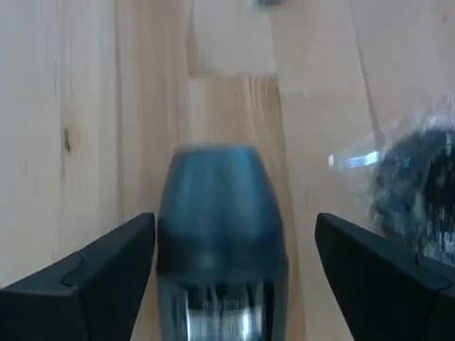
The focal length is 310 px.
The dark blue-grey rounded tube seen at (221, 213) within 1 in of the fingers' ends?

yep

